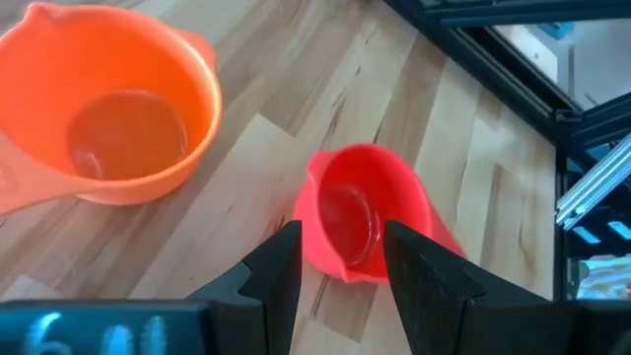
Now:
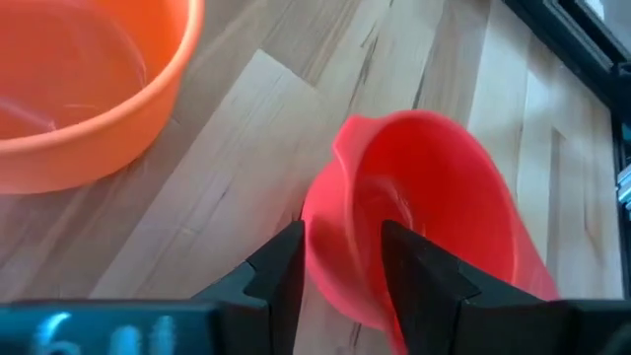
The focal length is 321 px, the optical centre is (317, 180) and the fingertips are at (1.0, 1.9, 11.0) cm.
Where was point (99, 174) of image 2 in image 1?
[153, 197]
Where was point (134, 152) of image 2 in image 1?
[175, 184]
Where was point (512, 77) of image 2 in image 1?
[459, 123]
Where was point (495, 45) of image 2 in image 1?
[446, 99]
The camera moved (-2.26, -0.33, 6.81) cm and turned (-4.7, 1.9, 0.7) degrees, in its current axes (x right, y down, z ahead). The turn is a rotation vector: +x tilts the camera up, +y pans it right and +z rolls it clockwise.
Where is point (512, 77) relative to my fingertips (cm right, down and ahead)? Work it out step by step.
In image 1: (459, 123)
Lens distortion: small
Without the rotation = (459, 123) rotated by (4.7, -1.9, -0.7) degrees = (448, 95)
Parallax in x = 448 − 512 = -64 px
Pixels from centre = 448 − 317 = 131 px
Depth = (focal length × move right − pixels from centre × move ahead) / parallax = (321 × (-2.26) − 131 × 6.81) / (-64) = (-725.46 − 892.11) / (-64) = -1617.57 / (-64) = 25.3 cm
Right of the camera ≈ 15.6 cm
Down from the camera ≈ -8.3 cm
From the fingertips = (right, down, depth) − fingertips = (15.6, -8.3, 25.3) − (1.0, 1.9, 11.0) = (14.6, -10.2, 14.3) cm
Would the fingertips close on that exact spot? no
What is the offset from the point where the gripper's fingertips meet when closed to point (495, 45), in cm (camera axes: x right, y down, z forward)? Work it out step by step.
In image 1: (446, 99)
Lens distortion: small
Without the rotation = (446, 99) rotated by (4.7, -1.9, -0.7) degrees = (436, 70)
Parallax in x = 436 − 495 = -59 px
Pixels from centre = 436 − 317 = 119 px
Depth = (focal length × move right − pixels from centre × move ahead) / parallax = (321 × (-2.26) − 119 × 6.81) / (-59) = (-725.46 − 810.39) / (-59) = -1535.85 / (-59) = 26.0 cm
Right of the camera ≈ 14.6 cm
Down from the camera ≈ -11.1 cm
From the fingertips = (right, down, depth) − fingertips = (14.6, -11.1, 26.0) − (1.0, 1.9, 11.0) = (13.6, -13.0, 15.0) cm
Would the fingertips close on that exact spot? no
